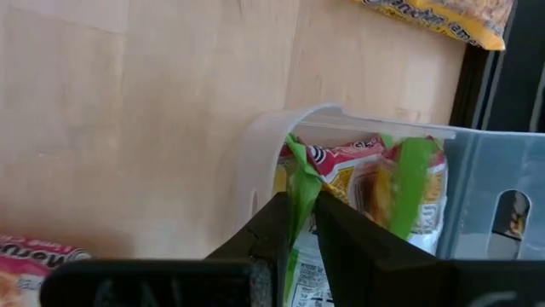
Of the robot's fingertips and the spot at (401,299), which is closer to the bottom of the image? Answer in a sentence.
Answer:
The spot at (401,299) is closer to the bottom edge than the robot's fingertips.
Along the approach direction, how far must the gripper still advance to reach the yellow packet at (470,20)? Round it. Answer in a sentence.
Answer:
Counting only the direction the gripper points, the yellow packet at (470,20) is ahead of the jaw tips by 11 cm.
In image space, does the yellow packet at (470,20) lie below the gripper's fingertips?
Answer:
No.
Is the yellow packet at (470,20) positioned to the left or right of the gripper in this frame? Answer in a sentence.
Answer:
In the photo, the yellow packet at (470,20) is found to the right of the gripper.
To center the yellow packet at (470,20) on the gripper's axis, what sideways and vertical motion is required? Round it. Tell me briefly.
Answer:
Move 12 cm right and 8 cm up.
